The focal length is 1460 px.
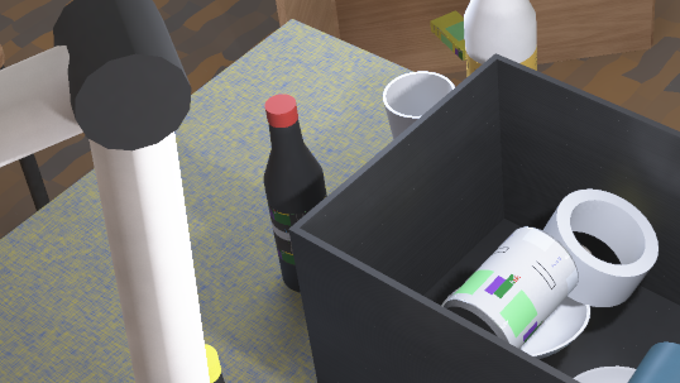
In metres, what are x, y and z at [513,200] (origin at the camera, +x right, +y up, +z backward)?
(0.184, -0.009, -1.536)

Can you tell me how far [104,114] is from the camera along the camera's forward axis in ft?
2.585

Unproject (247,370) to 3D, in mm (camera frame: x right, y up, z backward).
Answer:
(-92, -178, -1453)

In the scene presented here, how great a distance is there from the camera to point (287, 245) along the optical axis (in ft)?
4.854

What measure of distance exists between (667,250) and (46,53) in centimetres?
78.5

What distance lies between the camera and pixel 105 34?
78.5 centimetres

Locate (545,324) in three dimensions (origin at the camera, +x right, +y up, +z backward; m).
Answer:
(0.192, -0.124, -1.360)

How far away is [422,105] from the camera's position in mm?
1617

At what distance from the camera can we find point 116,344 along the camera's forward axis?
4.919 ft

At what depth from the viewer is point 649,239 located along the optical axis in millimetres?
1348

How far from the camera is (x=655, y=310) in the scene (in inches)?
56.97

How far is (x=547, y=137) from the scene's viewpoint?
4.712 feet

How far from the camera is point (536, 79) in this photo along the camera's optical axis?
4.583ft
